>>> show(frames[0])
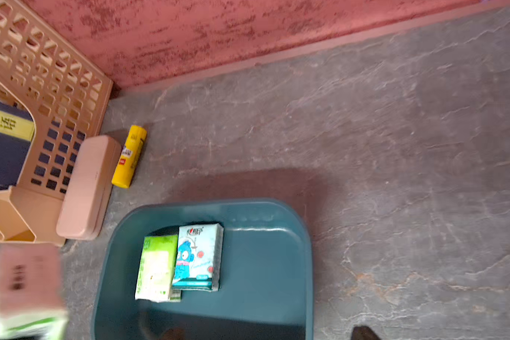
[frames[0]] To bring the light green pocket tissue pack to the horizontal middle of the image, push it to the right.
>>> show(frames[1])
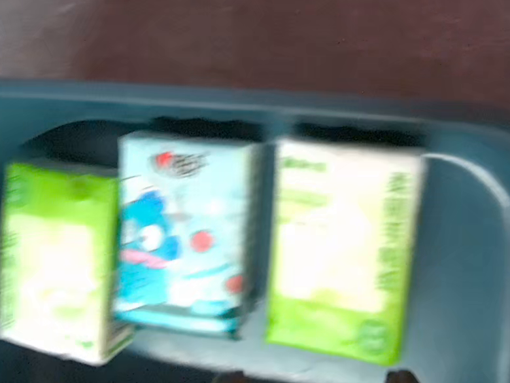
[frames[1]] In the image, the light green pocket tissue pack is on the right.
